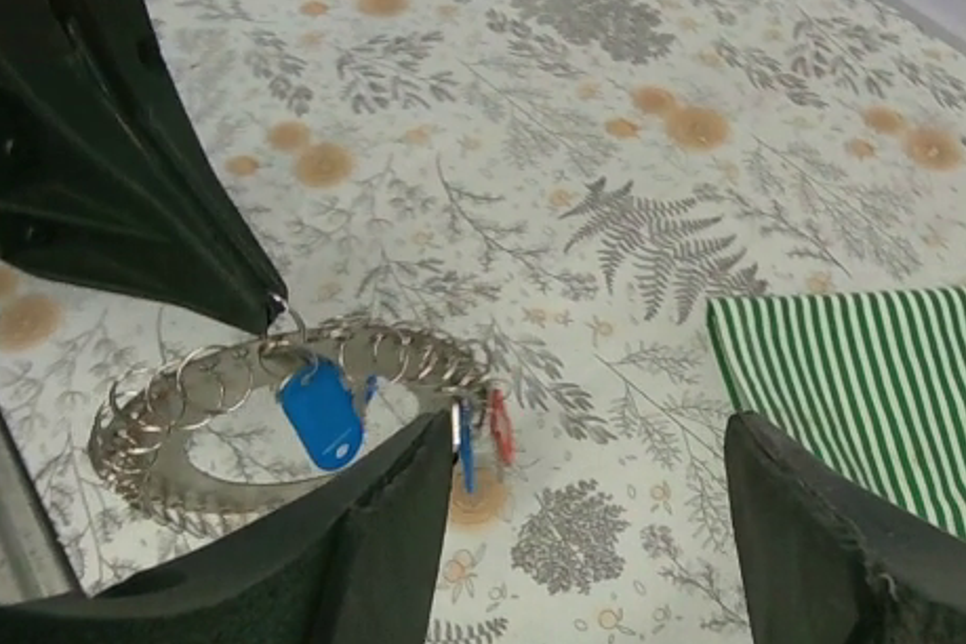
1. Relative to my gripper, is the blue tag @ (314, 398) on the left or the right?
left
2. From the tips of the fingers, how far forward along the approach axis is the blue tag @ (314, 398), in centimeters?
7.2 centimeters
